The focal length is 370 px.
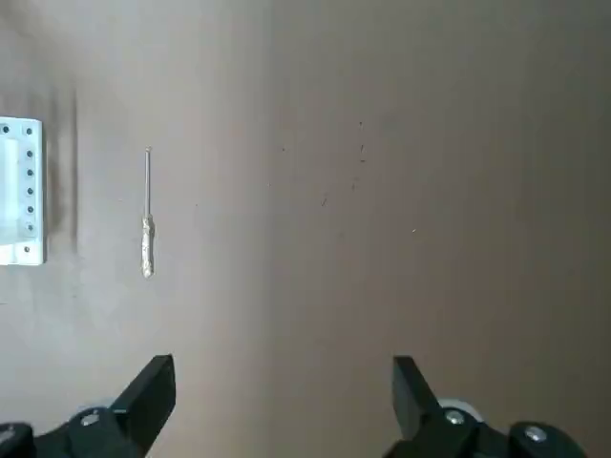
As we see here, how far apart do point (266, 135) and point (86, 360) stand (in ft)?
1.50

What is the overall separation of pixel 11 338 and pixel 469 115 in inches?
31.00

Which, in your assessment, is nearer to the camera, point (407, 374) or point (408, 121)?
point (407, 374)

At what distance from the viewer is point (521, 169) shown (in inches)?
22.07

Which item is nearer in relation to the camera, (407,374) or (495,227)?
(407,374)

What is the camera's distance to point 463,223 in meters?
0.57

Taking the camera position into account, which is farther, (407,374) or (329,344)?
(329,344)

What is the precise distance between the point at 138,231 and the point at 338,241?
0.31 metres

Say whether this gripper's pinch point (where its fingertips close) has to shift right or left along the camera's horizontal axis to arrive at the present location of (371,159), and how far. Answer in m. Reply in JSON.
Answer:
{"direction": "right", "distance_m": 0.106}

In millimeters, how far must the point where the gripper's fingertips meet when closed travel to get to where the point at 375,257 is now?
432

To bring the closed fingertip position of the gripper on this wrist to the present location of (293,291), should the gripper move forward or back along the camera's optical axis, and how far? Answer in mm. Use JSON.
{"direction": "forward", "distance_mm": 421}

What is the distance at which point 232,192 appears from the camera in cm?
55.9

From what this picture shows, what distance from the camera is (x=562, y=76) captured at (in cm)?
54.7

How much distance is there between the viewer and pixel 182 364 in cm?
58.6

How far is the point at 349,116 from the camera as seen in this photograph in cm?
55.0

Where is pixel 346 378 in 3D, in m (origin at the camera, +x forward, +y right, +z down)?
(0.591, 0.063, 0.237)

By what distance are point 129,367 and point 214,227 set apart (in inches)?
10.48

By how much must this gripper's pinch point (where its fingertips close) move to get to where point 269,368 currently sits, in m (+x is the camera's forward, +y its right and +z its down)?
(0.433, -0.051, 0.166)

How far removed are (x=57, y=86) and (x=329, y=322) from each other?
0.54 m

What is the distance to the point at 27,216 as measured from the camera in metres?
0.55

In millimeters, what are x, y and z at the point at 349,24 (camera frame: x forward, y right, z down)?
(536, 63, -301)

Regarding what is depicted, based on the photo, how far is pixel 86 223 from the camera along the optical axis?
0.56 meters

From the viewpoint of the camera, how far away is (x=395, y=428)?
0.60 m

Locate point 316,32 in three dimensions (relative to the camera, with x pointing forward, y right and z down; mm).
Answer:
(537, 14, -289)

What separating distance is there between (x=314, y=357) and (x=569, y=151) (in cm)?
50.5
